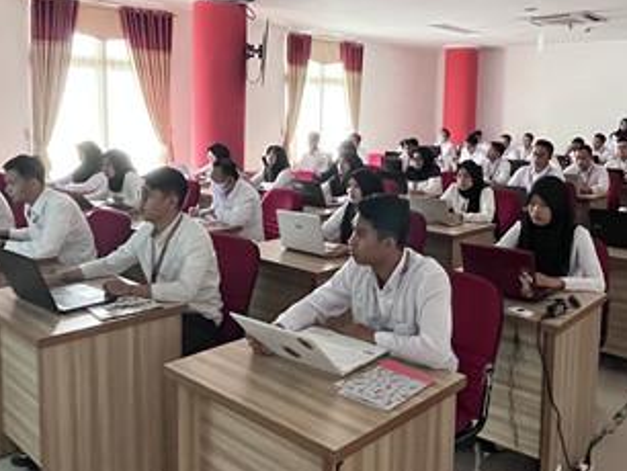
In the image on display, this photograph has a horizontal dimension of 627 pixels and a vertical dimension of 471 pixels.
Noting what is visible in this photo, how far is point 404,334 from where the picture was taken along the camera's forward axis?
235 cm

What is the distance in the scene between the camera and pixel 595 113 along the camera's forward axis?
11.2 metres

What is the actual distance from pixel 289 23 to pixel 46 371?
808 centimetres

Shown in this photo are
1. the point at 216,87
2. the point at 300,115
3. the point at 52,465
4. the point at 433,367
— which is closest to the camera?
the point at 433,367

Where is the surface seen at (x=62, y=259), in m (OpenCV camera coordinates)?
(-1.38, 0.10, 3.60)

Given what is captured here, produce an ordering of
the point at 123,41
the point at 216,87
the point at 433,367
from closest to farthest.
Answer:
the point at 433,367 < the point at 216,87 < the point at 123,41

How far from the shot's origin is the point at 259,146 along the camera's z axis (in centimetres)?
999

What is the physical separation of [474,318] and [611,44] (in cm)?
1048

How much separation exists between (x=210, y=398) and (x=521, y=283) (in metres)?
1.55

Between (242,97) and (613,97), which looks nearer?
(242,97)

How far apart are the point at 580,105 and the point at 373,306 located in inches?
415

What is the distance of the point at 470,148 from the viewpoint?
10775 millimetres

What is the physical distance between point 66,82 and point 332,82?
503 cm

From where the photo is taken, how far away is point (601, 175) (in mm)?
7619

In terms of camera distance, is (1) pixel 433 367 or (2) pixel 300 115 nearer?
(1) pixel 433 367

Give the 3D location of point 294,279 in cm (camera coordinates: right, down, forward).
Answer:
(-10, 24, 382)

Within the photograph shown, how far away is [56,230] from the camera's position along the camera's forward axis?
347cm

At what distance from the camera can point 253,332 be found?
6.64ft

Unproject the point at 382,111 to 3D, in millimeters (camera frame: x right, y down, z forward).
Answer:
(1434, -2562, 12213)

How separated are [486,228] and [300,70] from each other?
6.25 m

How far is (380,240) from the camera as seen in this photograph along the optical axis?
2286 mm

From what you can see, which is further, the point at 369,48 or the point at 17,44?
the point at 369,48

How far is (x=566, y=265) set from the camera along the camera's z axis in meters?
3.23
